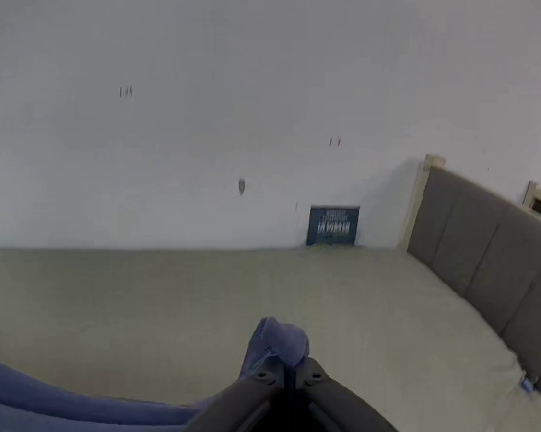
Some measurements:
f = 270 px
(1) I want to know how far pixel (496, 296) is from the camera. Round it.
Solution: Approx. 0.47 m
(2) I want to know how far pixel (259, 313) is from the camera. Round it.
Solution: Approx. 0.56 m
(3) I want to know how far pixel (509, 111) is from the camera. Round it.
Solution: Approx. 0.81 m
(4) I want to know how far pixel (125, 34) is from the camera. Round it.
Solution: Approx. 0.58 m
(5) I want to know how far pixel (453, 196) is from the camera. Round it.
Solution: Approx. 0.67 m
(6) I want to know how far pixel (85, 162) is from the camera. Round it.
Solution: Approx. 0.69 m
